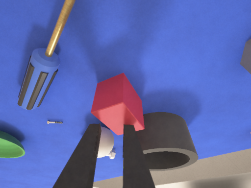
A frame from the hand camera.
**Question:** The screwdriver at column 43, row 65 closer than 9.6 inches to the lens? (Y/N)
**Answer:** Y

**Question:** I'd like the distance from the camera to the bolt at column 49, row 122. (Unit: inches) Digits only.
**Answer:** 7.5

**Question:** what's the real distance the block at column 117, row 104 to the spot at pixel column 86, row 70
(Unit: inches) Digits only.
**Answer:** 2.0

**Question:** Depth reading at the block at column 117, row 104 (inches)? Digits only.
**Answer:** 4.1

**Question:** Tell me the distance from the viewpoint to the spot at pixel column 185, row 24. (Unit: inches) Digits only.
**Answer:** 3.8

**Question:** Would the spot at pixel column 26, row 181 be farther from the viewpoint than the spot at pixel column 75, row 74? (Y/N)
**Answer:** Y

